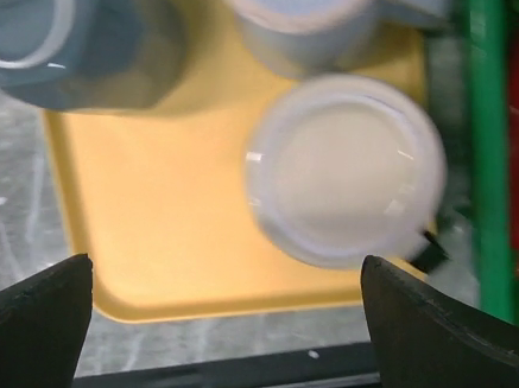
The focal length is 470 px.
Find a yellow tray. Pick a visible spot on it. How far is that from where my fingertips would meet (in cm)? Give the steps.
Where the fingertips would meet: at (226, 268), depth ≈ 14.9 cm
Yellow tray: at (151, 182), depth ≈ 29.2 cm
Ahead = object depth - fingertip depth = 29.2 - 14.9 = 14.3 cm
Right of the fingertips ≈ -5.2 cm
Down from the fingertips ≈ -3.6 cm
Straight-line distance = √(ahead² + right² + down²) = √(14.3² + (-5.2)² + (-3.6)²) = 15.6 cm
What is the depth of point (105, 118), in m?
0.29
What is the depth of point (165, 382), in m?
0.33
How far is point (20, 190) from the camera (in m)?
0.31
